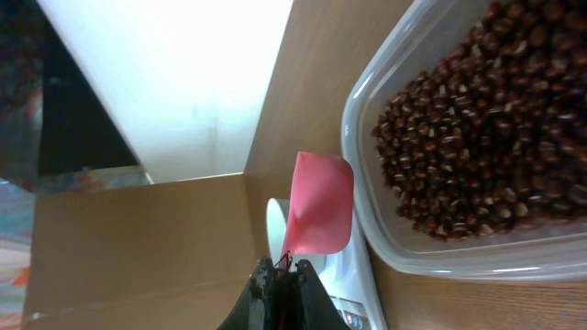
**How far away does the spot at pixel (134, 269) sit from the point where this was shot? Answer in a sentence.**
The spot at pixel (134, 269) sits 40.5 inches from the camera.

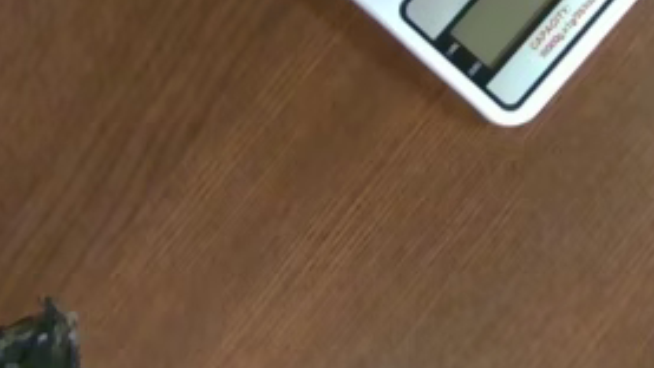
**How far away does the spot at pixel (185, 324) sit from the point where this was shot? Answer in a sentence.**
The spot at pixel (185, 324) sits 12.1 inches from the camera.

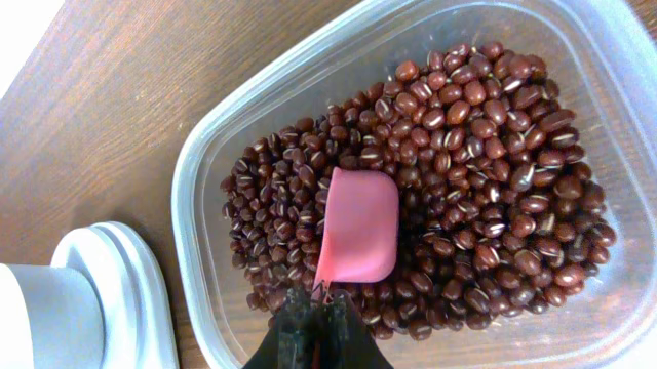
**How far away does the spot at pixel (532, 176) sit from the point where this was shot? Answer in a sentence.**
The spot at pixel (532, 176) sits 3.9 inches from the camera.

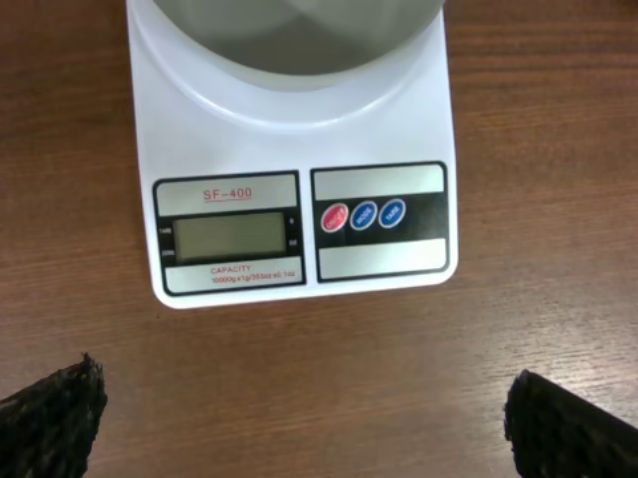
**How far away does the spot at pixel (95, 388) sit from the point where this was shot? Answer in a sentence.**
The spot at pixel (95, 388) sits 3.6 inches from the camera.

